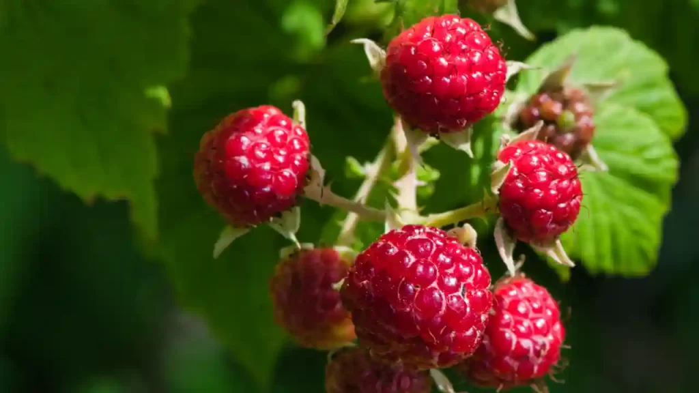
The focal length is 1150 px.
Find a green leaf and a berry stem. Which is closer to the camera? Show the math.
Green leaf: pixel (613, 67), depth ≈ 15.8 cm
Berry stem: pixel (365, 192), depth ≈ 13.4 cm
Compare the depths: 13.4 < 15.8
Answer: berry stem
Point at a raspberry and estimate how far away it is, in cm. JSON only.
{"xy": [418, 298], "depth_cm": 11.8}
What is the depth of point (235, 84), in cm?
17.2
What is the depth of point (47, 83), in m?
0.151
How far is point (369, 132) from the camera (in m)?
0.163
